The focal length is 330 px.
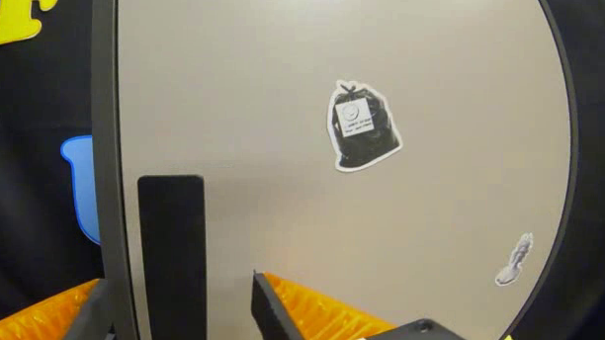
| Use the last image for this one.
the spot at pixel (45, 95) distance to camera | 18 inches |
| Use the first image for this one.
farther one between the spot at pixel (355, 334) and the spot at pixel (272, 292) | The spot at pixel (272, 292) |
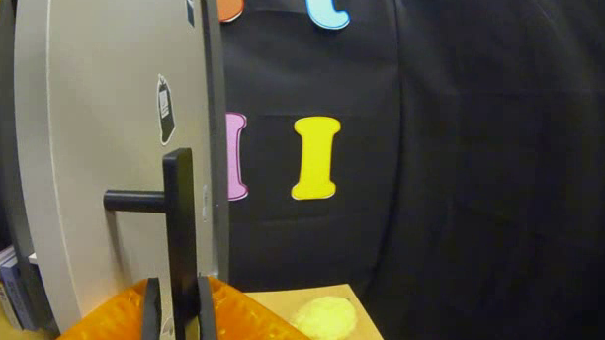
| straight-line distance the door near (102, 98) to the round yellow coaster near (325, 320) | 24 inches |
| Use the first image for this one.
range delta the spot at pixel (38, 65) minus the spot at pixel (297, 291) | 13 inches |
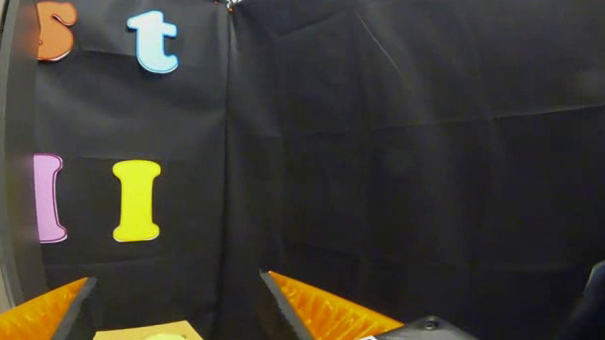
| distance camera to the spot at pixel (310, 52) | 31 inches |
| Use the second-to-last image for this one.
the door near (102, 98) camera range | 4 inches |
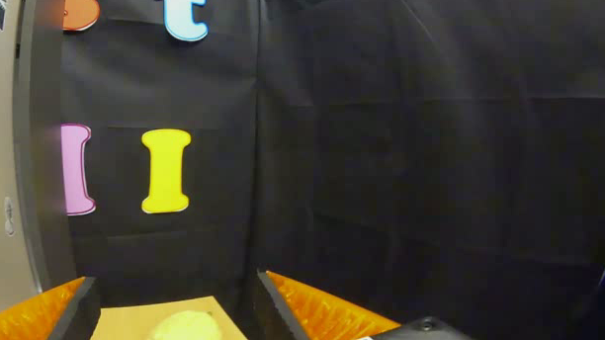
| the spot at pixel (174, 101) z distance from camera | 31 inches |
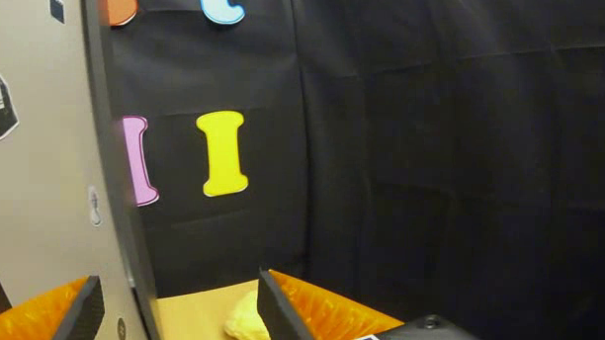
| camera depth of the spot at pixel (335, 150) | 37 inches |
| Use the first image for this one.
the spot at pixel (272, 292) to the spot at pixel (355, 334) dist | 2 inches |
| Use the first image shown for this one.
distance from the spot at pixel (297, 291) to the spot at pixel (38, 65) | 27 inches |
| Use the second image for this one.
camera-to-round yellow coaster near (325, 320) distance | 23 inches |
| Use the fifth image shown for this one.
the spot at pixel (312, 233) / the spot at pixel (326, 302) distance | 37 inches |
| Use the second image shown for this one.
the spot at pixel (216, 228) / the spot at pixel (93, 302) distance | 11 inches |
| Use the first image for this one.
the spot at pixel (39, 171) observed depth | 19 inches |
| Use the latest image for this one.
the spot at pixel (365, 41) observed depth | 31 inches |
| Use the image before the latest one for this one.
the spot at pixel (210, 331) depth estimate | 20 inches |
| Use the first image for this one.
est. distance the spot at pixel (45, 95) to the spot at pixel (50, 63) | 3 inches |
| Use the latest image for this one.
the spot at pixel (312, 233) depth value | 41 inches |
